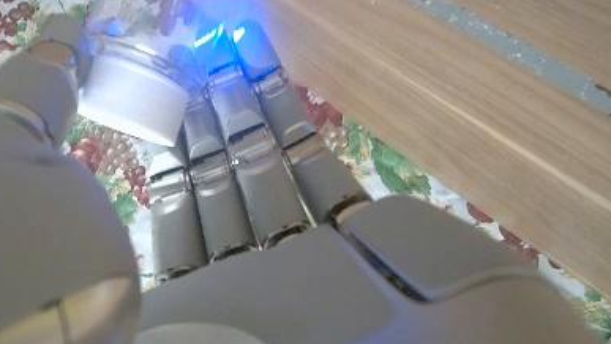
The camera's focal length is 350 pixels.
Which one is deeper in the image, the point at (548, 74) or the point at (319, 74)?
Answer:
the point at (319, 74)
In this image, which is closer: the point at (57, 5) or the point at (528, 139)?
Answer:
the point at (528, 139)
Next, the distance between the point at (319, 74) and the point at (528, 139). A rough figure will do.
Answer:
229 mm
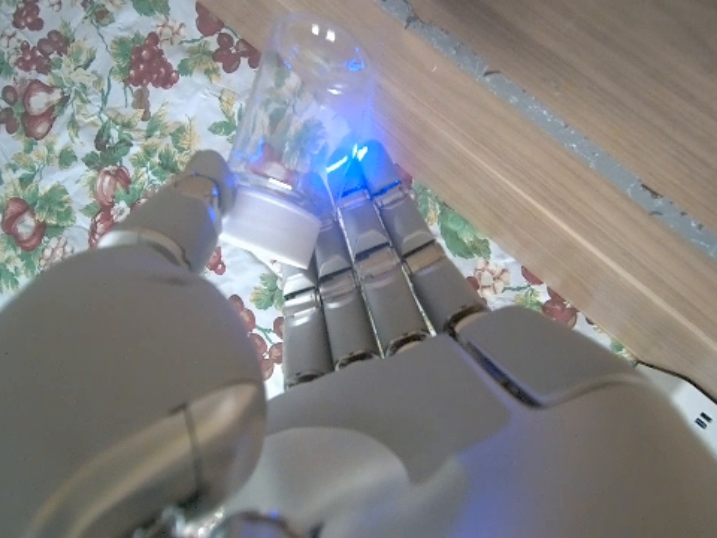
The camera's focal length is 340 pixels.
Which one is deeper in the image, the point at (556, 232) or the point at (106, 175)?
Answer:
the point at (106, 175)
In this image, which is closer: the point at (640, 320) or the point at (499, 286)?
Answer:
the point at (640, 320)
Next, the distance between the point at (106, 175) and the point at (499, 286). A rough figure will do.
Answer:
609 mm
